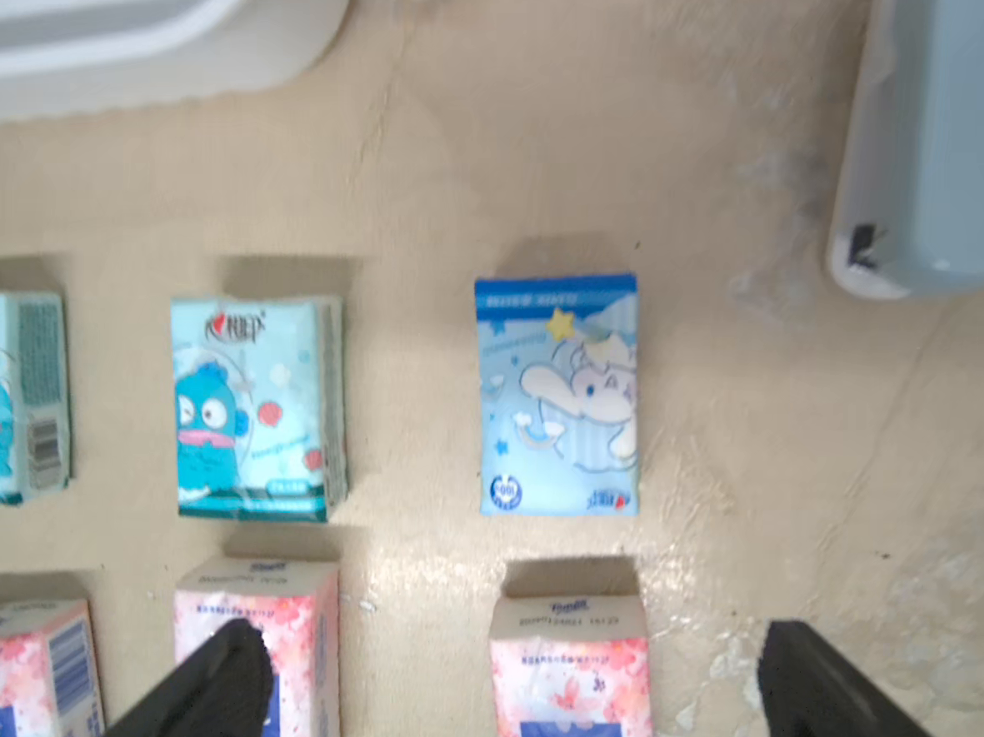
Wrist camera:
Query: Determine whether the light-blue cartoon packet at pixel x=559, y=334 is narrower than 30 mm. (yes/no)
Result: no
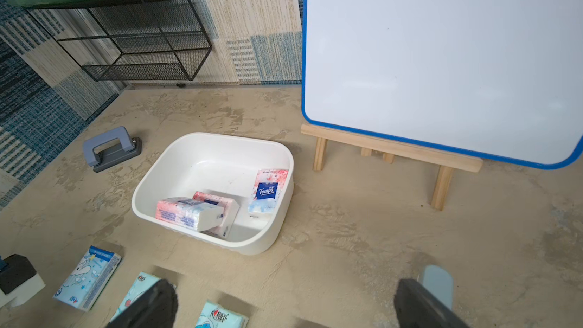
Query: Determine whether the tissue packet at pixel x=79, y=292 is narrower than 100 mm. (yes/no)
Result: yes
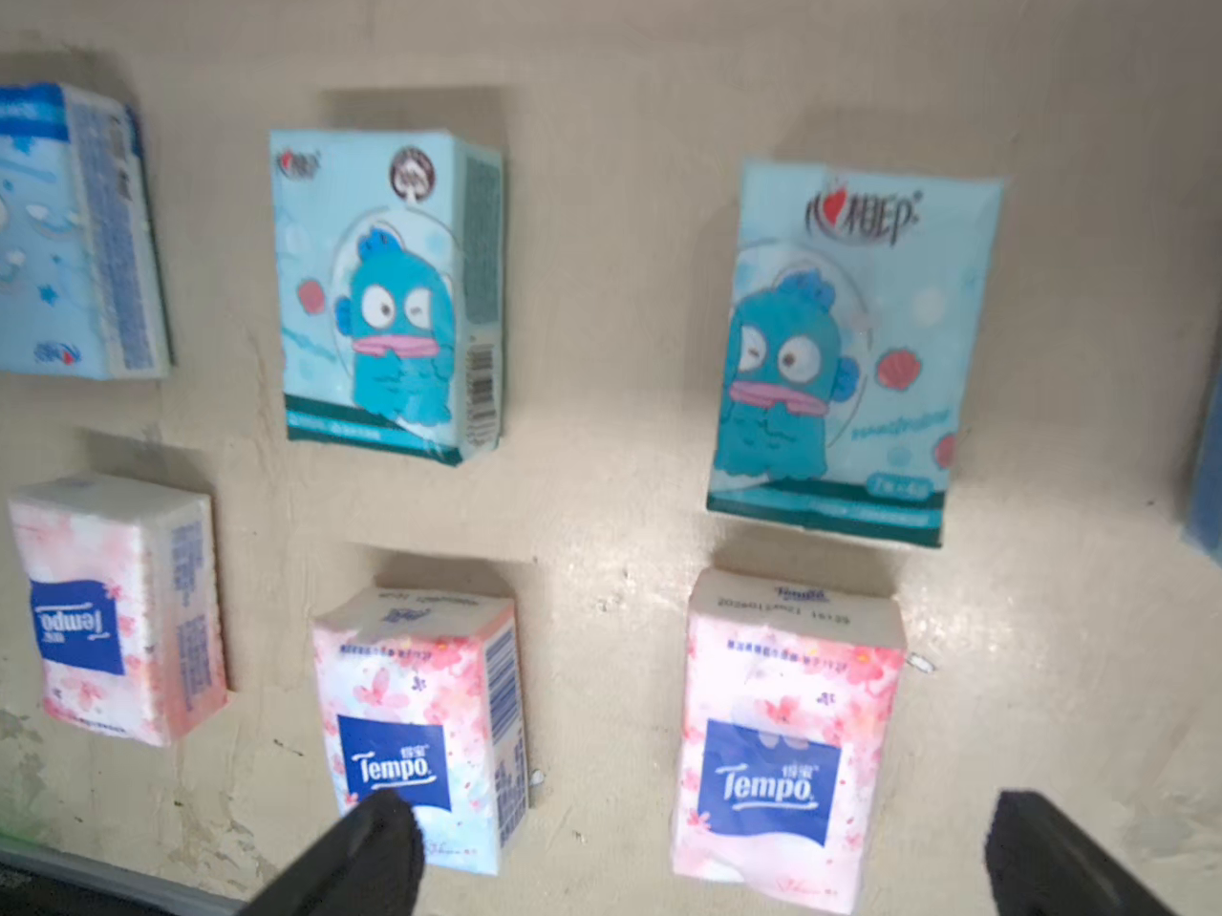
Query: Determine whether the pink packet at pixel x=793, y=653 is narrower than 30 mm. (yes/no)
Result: no
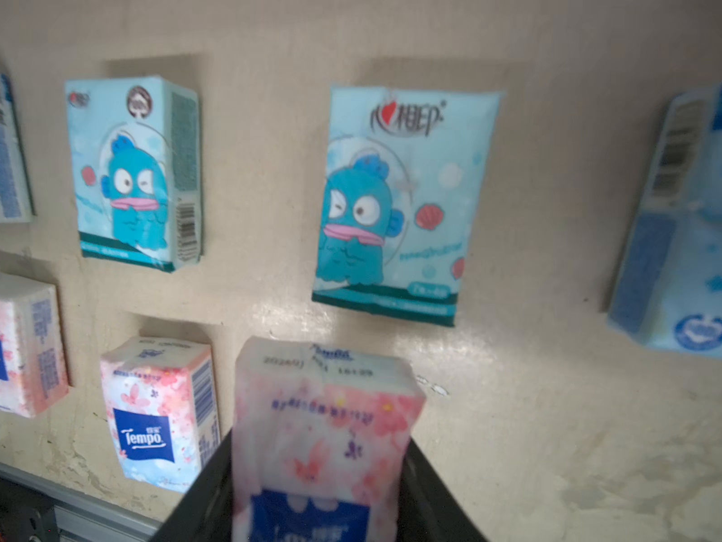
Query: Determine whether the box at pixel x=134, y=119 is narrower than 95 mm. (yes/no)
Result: yes
